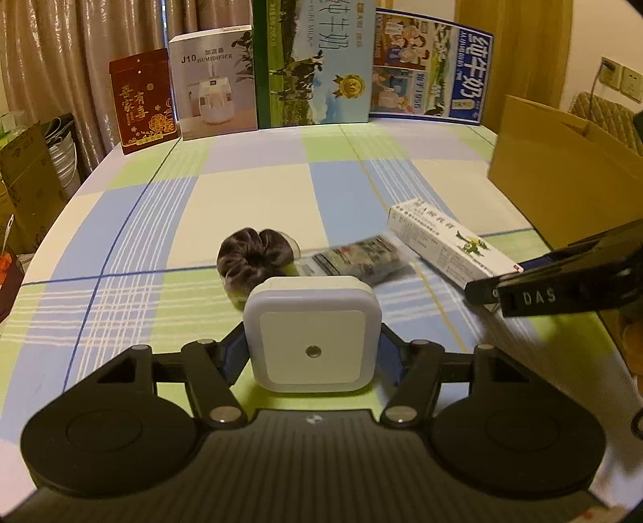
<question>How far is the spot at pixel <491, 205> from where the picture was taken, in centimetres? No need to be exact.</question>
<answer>32 cm or so.</answer>
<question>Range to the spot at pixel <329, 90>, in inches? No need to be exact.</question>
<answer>Close to 18 in.</answer>
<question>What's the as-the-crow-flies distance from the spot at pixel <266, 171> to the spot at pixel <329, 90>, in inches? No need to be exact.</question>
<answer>Somewhere around 8 in.</answer>
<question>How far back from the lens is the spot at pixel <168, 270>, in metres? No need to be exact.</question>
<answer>It's about 0.24 m away.</answer>
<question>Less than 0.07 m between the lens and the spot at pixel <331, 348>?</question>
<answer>no</answer>
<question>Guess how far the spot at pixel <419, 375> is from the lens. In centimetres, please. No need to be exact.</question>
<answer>Depth: 8 cm.</answer>
